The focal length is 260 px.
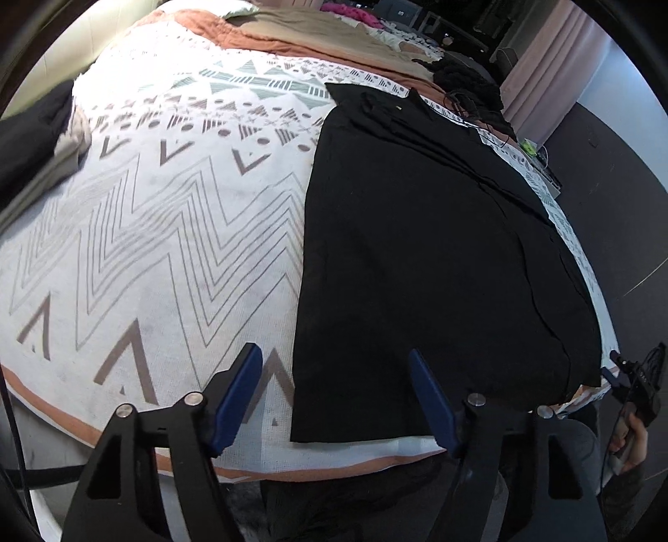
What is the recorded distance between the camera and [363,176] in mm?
253

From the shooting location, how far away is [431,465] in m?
0.13

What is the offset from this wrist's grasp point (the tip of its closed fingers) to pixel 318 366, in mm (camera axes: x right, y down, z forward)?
(-7, 10, 5)

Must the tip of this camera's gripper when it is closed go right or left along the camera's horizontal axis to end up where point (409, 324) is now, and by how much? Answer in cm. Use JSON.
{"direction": "right", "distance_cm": 5.2}

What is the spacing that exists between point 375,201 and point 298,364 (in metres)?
0.17

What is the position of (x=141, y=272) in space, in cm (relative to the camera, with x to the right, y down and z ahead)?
(-12.6, -0.7, 13.6)

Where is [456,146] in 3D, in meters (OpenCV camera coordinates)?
(0.255, -0.281, 0.432)

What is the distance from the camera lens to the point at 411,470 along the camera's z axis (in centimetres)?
13.0

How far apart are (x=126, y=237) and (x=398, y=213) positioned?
23.5cm

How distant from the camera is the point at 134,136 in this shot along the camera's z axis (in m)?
0.20

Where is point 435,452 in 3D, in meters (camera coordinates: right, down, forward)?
(0.065, 0.108, 0.129)

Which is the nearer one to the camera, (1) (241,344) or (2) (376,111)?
(1) (241,344)

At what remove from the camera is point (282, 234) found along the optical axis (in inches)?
7.59

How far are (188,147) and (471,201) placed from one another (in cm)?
36.4

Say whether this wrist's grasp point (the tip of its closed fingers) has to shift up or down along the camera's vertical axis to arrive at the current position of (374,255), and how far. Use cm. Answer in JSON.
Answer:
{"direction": "up", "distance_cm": 5.5}

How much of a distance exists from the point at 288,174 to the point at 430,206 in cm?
15.6

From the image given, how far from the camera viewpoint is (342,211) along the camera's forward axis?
21.1cm

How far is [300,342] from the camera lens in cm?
14.3

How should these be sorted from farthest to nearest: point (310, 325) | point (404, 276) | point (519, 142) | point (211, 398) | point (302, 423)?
point (519, 142), point (404, 276), point (310, 325), point (302, 423), point (211, 398)

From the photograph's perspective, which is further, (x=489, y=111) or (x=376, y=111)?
(x=489, y=111)

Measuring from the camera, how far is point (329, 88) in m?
0.44

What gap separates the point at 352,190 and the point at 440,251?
0.327ft

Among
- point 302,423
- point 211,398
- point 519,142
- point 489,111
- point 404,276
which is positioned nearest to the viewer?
point 211,398

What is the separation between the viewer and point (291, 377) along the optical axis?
137 millimetres

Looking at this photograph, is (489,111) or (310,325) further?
(489,111)

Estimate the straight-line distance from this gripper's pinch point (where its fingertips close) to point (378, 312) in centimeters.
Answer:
4.9

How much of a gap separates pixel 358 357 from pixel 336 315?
0.095ft
